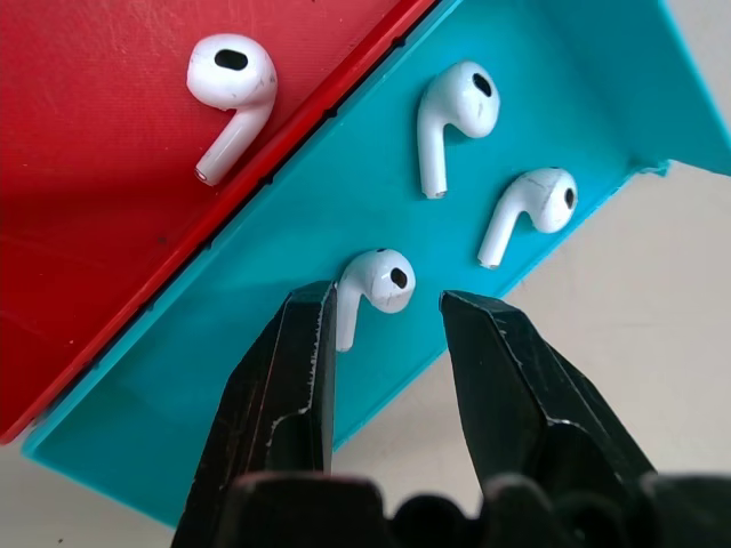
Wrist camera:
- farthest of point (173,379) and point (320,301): point (173,379)
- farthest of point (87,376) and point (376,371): point (376,371)
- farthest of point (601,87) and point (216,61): point (601,87)
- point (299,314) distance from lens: 7.9 cm
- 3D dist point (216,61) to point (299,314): 5.3 cm
